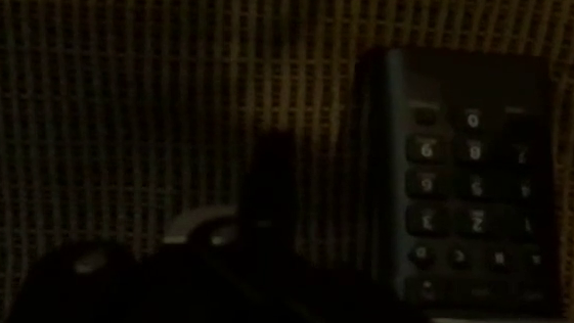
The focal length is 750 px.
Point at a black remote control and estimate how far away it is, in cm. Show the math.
Pixel: (457, 103)
Endpoints: (372, 187), (551, 178)
Apparent size = sqrt((551 - 372)^2 + (187 - 178)^2) = 179 px
Actual size: about 4.8 cm
Depth = focal length * actual size / apparent size = 750 * 4.8 / 179 = 20.1 cm
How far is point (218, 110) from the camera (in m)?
0.22
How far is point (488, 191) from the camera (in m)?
0.20
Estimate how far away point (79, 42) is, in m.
0.22
